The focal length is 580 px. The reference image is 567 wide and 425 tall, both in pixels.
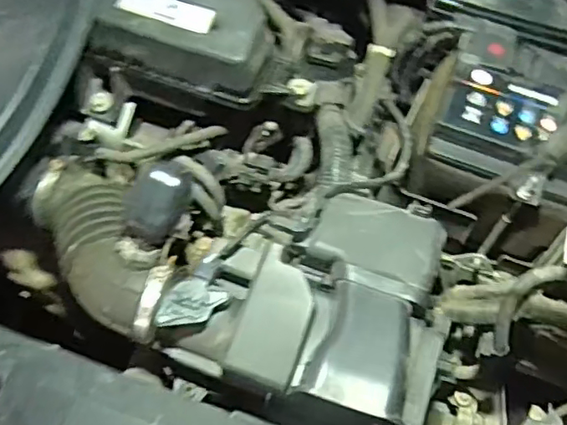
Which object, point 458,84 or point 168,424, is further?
point 458,84

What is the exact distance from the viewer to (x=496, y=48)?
1.933 feet

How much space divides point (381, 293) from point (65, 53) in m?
0.375

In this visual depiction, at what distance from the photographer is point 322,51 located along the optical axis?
765 mm

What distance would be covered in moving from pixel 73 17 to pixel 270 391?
40.5 centimetres

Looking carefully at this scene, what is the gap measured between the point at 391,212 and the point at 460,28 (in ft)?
0.754

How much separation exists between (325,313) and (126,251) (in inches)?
7.15

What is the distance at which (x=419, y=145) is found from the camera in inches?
23.45

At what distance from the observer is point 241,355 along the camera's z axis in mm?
486

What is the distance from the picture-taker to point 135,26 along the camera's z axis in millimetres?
610

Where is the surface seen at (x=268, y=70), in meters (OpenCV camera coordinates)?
(-0.015, -0.155, 0.650)

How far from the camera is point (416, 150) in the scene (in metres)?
0.597

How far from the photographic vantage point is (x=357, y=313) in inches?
19.10

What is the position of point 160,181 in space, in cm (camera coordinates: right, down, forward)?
(-10.4, -2.5, 50.6)

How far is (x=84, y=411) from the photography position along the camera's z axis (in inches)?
18.80

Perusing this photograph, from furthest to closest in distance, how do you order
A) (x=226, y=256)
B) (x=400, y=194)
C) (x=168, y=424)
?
(x=400, y=194) > (x=226, y=256) > (x=168, y=424)

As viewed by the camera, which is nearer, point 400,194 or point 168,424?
point 168,424

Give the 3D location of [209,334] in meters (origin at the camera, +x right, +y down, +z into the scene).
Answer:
(-0.064, 0.107, 0.510)

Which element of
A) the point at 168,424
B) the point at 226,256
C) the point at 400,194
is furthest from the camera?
the point at 400,194

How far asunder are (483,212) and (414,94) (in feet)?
0.553

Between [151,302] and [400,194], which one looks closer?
[151,302]

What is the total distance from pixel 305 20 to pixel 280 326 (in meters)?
0.516

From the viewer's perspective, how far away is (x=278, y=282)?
499 mm
